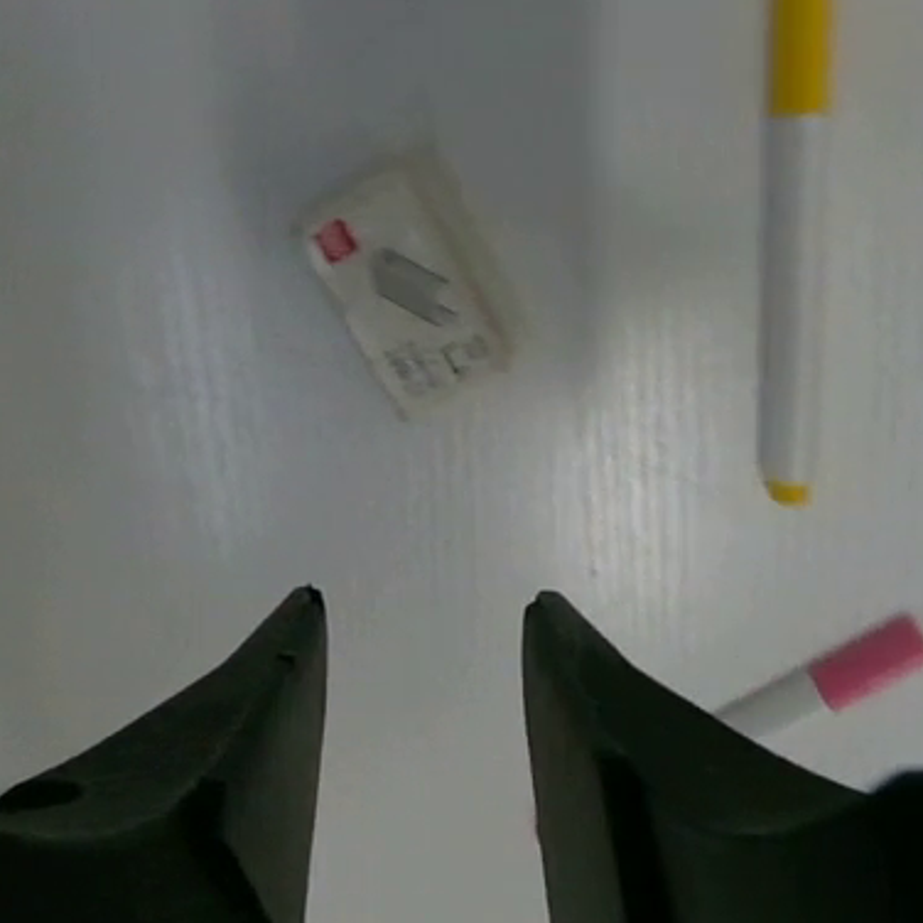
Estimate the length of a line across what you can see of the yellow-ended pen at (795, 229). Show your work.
Real span: about 1.4 cm
Edges: (761, 228), (822, 230)
Span in pixels = sqrt((822 - 761)^2 + (230 - 228)^2) = 61 px
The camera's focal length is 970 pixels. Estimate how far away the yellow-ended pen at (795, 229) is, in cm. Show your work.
Depth = focal length * real span / span in pixels = 970 * 1.4 / 61 = 22.3 cm
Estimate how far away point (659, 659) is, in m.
0.265
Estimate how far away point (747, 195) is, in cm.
22.2
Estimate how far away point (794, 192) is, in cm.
22.0
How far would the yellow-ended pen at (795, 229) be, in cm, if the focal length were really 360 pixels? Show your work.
Depth = focal length * real span / span in pixels = 360 * 1.4 / 61 = 8.3 cm
